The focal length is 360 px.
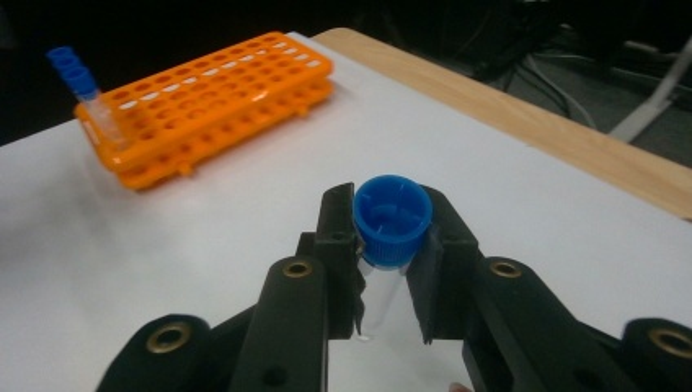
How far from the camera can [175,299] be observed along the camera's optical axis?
256mm

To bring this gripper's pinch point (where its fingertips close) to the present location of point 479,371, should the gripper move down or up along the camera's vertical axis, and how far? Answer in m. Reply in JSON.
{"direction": "down", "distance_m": 0.027}

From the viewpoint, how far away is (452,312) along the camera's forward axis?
0.079m

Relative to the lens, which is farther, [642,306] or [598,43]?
[598,43]

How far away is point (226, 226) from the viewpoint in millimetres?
300

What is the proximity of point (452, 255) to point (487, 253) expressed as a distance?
21.0 cm

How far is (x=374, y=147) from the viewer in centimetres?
35.7

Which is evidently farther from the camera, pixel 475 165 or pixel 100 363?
pixel 475 165

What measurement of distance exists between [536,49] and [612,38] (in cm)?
40.2

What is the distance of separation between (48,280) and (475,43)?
152.3 cm

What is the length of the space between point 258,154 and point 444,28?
1.315 meters

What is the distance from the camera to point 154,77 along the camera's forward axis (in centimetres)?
38.2

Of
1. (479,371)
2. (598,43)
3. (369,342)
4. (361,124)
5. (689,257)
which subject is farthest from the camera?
(598,43)

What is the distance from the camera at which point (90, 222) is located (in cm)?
31.0

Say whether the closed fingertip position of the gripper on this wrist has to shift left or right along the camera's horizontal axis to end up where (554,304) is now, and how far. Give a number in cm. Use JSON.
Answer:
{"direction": "right", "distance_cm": 2.7}

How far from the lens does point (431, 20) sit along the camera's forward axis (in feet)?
4.623

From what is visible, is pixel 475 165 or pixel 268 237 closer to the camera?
pixel 268 237

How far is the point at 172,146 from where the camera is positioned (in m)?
0.314

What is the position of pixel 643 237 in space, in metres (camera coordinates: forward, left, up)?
(0.266, -0.226, -0.032)

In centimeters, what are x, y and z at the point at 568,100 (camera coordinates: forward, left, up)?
(145.4, -92.3, 39.2)

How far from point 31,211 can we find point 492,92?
0.511m

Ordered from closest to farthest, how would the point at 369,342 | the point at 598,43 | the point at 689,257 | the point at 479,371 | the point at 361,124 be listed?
1. the point at 479,371
2. the point at 369,342
3. the point at 689,257
4. the point at 361,124
5. the point at 598,43

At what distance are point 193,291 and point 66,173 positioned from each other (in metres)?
0.218

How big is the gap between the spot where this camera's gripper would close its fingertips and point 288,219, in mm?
197

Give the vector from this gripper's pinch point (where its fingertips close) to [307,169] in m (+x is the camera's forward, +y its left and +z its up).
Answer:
(0.229, 0.045, 0.032)

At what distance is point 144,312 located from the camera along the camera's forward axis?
25.0cm

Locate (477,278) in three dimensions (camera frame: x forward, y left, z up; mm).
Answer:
(71, -26, -17)
